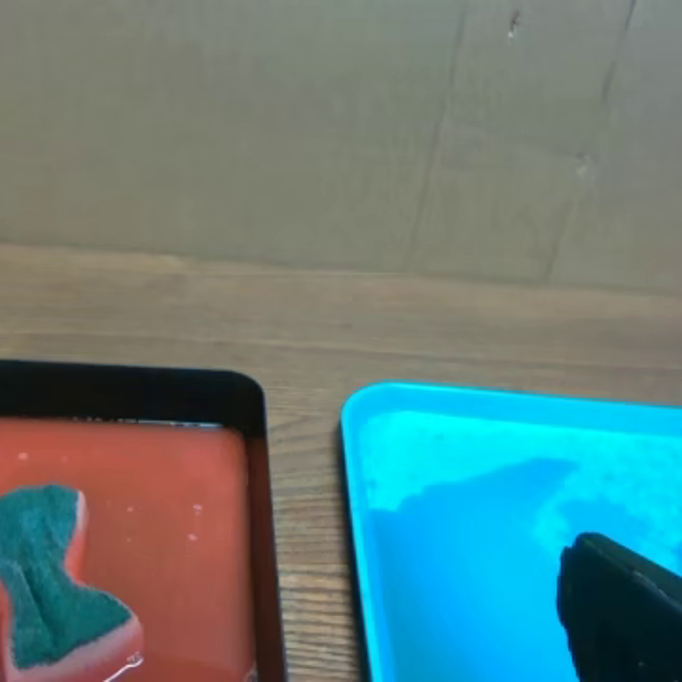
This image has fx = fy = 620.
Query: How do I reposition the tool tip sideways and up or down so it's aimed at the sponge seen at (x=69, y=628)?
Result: Left: 0.071 meters; down: 0.122 meters.
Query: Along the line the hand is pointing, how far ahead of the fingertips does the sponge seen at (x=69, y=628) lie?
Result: Approximately 0.085 meters.
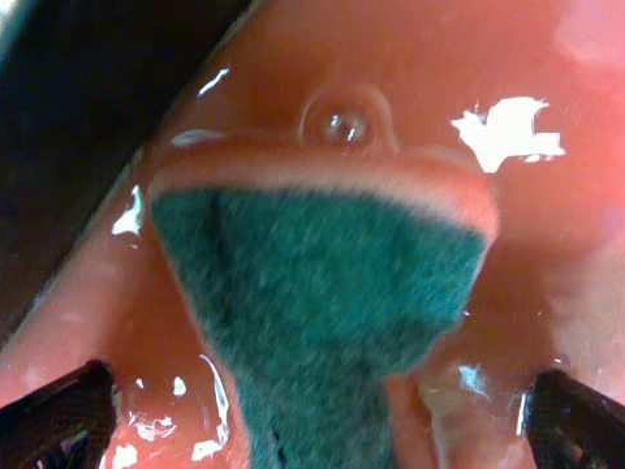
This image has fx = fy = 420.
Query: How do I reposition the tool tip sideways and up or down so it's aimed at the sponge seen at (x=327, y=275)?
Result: Right: 0.002 meters; up: 0.032 meters.
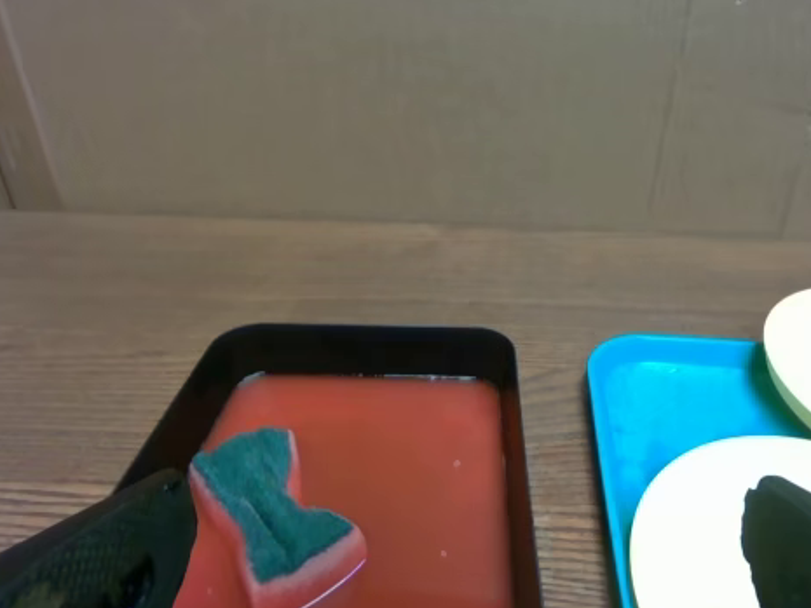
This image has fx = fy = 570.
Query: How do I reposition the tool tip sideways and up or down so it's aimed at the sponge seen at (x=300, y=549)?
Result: Left: 0.071 meters; down: 0.127 meters.
